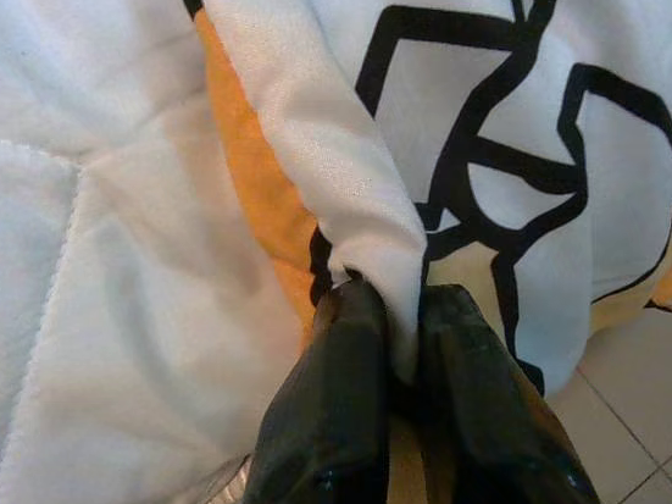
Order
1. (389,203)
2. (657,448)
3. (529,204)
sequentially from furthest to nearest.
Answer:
(657,448) → (529,204) → (389,203)

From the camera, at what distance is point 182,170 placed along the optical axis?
11.6cm

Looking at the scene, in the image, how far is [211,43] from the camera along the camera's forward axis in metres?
0.094

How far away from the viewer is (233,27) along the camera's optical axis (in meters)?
0.087

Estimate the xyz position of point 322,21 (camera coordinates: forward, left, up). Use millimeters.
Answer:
(91, 2, 42)

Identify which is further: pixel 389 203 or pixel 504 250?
pixel 504 250

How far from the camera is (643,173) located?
0.381 feet

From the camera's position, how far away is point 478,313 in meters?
0.077

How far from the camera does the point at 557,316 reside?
4.82 inches

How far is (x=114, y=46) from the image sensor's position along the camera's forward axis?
0.112 metres

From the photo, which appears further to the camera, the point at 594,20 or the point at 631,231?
the point at 631,231

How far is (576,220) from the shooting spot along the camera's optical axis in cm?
11.2

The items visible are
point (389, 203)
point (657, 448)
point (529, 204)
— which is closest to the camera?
point (389, 203)

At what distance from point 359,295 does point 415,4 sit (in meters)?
0.056

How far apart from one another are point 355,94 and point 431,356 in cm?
4.8

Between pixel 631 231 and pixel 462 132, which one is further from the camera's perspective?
pixel 631 231

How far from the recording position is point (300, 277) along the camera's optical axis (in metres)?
0.103

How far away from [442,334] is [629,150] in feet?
0.249

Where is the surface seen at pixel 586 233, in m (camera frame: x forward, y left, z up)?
(0.114, -0.059, 0.004)

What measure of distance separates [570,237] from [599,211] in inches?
0.45

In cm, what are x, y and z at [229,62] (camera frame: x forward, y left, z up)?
(9.2, 1.9, 3.5)

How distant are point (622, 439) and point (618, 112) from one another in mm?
657

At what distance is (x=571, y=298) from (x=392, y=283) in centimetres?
6.3
